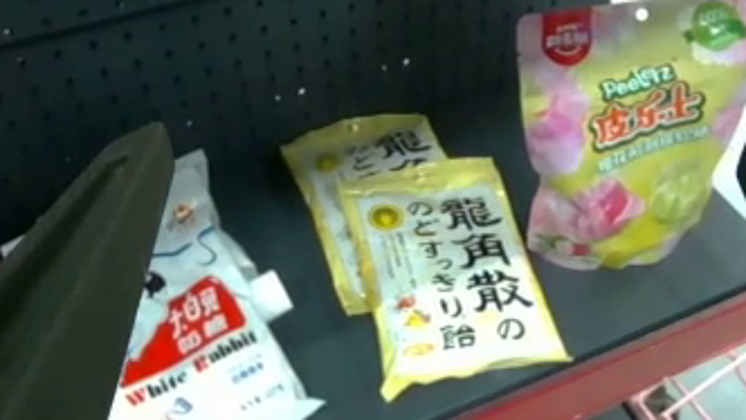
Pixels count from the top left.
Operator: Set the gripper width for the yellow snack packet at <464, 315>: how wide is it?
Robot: Somewhere near 0.120 meters.
